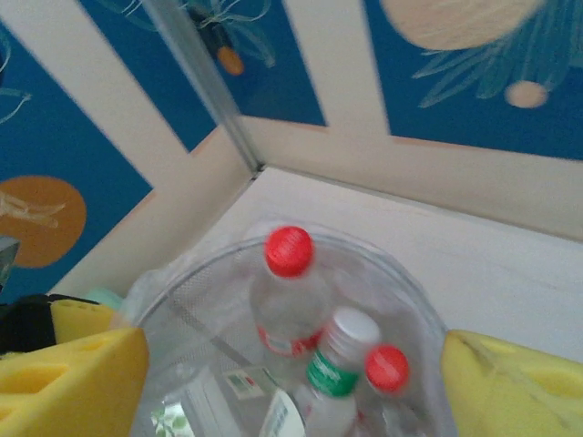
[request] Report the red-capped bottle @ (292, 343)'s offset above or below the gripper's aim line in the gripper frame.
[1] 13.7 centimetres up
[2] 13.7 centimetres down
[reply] 2
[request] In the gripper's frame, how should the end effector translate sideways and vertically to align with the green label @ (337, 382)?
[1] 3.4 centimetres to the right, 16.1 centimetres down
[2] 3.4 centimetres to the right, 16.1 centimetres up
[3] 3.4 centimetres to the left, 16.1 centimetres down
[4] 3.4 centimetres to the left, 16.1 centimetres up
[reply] 1
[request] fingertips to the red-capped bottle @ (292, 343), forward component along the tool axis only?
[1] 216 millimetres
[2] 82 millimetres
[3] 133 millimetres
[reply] 3
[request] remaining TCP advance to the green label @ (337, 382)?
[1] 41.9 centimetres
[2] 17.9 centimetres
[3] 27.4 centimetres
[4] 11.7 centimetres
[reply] 4
